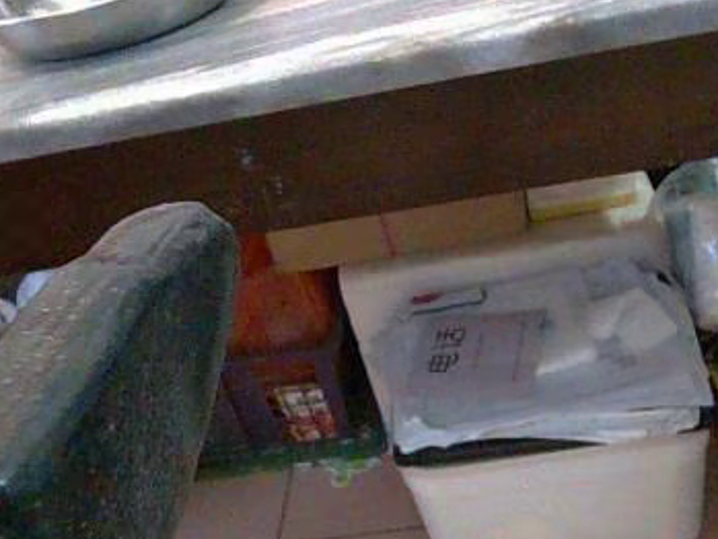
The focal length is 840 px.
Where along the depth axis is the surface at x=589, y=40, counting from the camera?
33.8 cm
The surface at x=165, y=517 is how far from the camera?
8.2 cm
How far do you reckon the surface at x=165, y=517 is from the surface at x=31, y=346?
2.2 cm
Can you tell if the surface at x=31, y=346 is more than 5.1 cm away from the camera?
Yes
